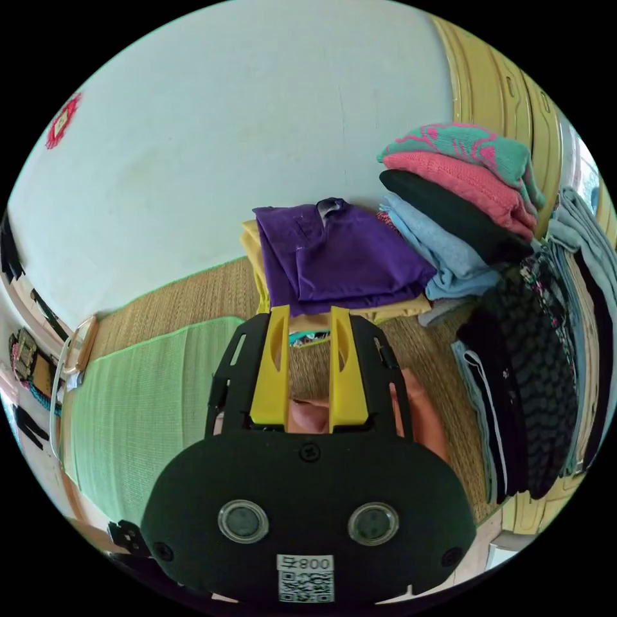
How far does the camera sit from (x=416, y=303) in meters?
0.348

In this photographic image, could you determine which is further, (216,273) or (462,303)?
(216,273)

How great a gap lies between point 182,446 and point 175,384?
0.629 feet

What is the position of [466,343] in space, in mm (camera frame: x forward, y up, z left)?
(309, -67, -343)

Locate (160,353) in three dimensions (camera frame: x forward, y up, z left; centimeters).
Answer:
(50.7, -14.5, 55.1)

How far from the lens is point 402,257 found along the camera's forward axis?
13.19 inches

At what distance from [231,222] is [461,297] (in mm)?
790

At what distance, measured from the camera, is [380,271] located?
335 millimetres

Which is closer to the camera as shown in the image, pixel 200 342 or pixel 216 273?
pixel 200 342

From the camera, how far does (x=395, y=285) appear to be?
1.035 feet

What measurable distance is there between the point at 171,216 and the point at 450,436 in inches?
42.43

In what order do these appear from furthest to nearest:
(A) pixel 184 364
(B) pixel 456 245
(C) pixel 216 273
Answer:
(C) pixel 216 273
(A) pixel 184 364
(B) pixel 456 245

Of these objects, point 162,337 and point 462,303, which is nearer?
point 462,303

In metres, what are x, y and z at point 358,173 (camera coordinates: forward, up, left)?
(0.535, 0.515, -0.169)

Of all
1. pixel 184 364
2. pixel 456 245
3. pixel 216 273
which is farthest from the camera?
pixel 216 273

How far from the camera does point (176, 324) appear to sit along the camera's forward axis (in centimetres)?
59.9

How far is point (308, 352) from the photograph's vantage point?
44.5 centimetres

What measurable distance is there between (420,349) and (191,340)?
27.26 inches

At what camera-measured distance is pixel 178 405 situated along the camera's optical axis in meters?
0.390

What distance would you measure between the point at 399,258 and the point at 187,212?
722mm

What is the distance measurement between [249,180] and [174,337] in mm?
620

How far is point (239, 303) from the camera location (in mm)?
623

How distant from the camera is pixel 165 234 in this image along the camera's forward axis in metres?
0.545
